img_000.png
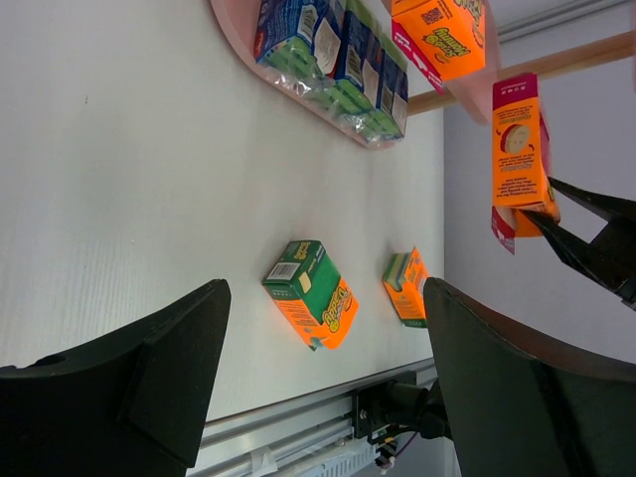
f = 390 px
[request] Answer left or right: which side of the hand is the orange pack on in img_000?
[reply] right
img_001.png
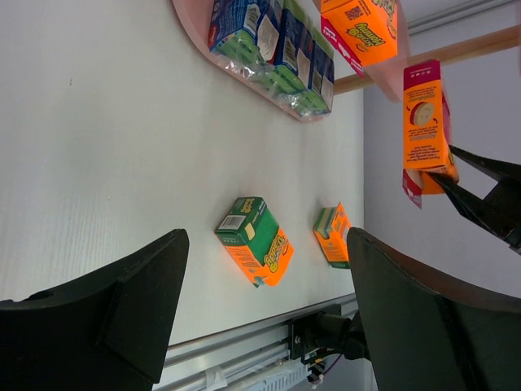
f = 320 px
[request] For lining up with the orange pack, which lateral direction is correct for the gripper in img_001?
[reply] right
